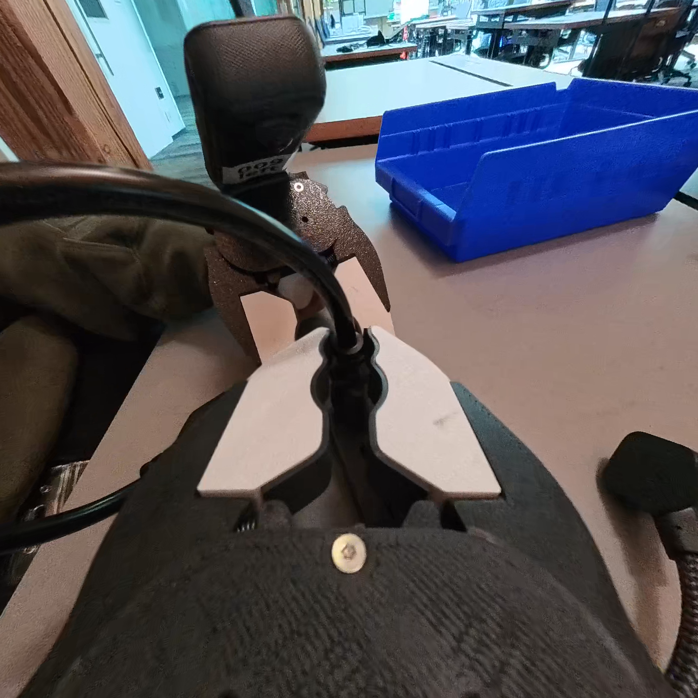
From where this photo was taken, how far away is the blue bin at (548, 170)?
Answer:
about 25.0 cm
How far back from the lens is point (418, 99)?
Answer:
about 70.1 cm
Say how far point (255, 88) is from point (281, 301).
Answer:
about 9.3 cm
